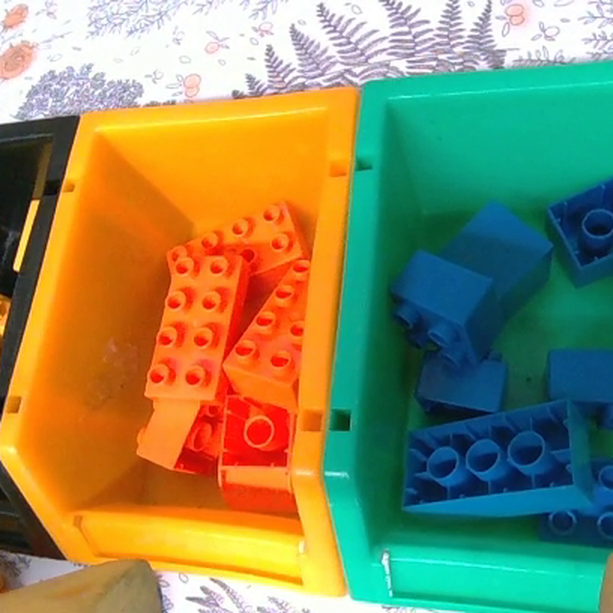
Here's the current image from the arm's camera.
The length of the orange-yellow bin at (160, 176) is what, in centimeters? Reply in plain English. Based on the photo, the length of the orange-yellow bin at (160, 176) is estimated at 17.9cm.
